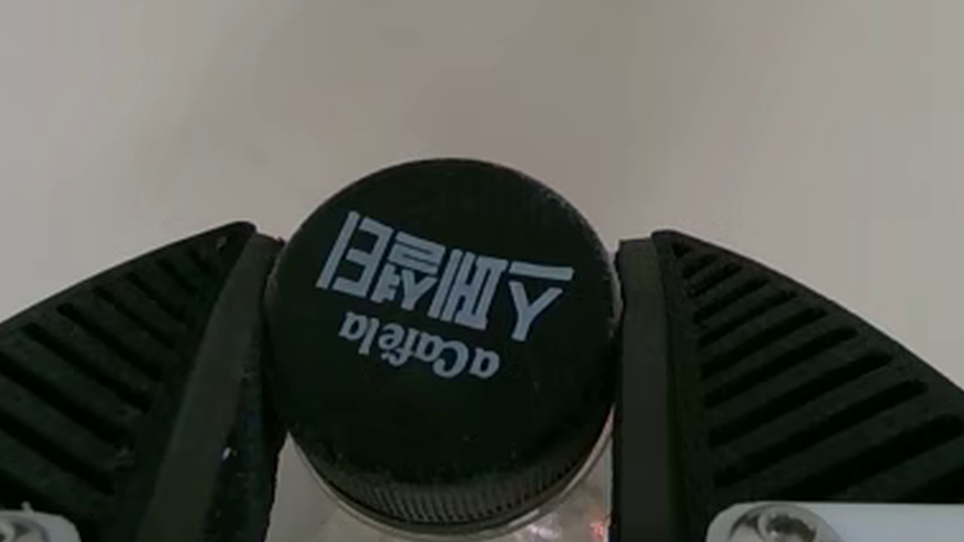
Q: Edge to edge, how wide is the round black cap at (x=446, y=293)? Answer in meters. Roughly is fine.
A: The span of the round black cap at (x=446, y=293) from edge to edge is 0.04 meters.
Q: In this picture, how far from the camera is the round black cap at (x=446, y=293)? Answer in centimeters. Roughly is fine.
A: The range from the camera to the round black cap at (x=446, y=293) is 11 centimeters.
